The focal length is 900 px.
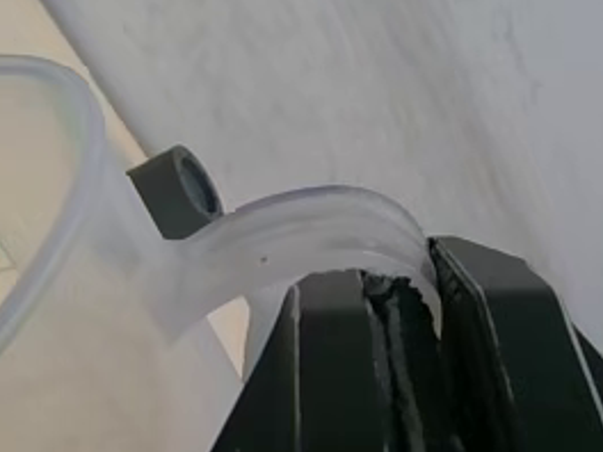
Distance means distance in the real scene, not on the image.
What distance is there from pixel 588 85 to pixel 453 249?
23.39 inches

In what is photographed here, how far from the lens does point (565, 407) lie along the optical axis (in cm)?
6.2

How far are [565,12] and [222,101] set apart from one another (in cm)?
24.3

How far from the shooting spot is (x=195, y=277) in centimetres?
10.2

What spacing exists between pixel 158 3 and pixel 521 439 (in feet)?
1.963

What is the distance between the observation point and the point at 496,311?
69mm

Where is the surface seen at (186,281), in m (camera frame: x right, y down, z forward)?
(-0.013, 0.007, 0.102)

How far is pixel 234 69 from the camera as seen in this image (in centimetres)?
63.7

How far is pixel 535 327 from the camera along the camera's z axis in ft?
0.222

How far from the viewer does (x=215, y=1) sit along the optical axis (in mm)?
618

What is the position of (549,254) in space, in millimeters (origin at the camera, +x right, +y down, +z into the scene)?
(193, 23, 694)

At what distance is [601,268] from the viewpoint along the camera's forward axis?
70.0cm

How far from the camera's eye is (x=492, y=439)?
0.202ft

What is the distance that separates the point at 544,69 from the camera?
2.078 ft

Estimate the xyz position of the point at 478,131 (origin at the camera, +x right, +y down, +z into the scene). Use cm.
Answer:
(12.8, -6.7, 65.3)
